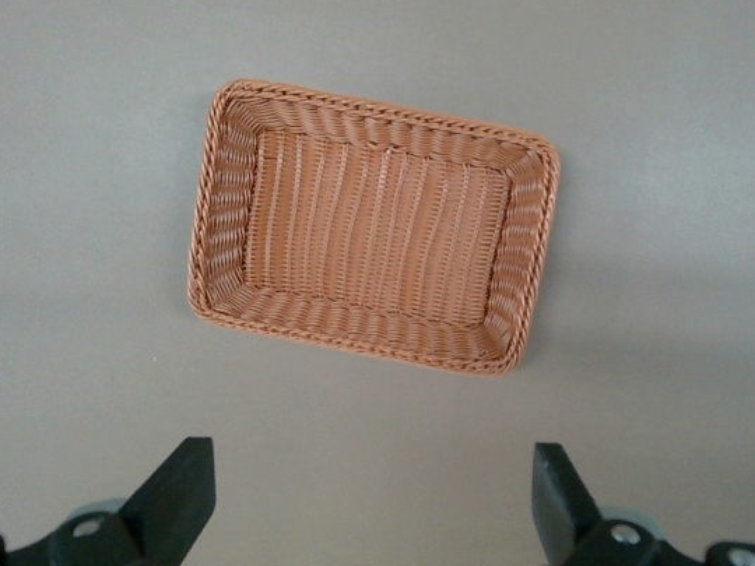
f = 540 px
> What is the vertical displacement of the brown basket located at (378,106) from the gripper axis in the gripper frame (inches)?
up 7.3
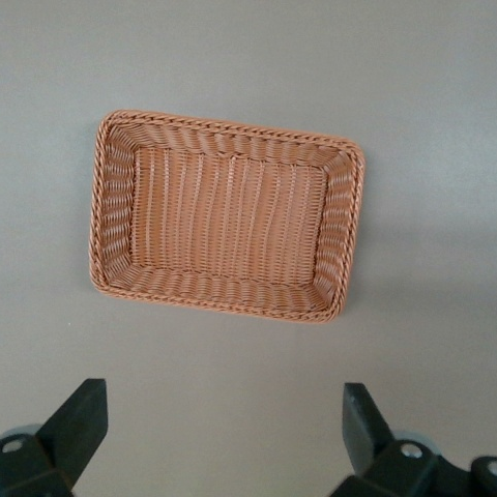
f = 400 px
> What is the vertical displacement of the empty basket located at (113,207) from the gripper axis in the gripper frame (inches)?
up 3.6
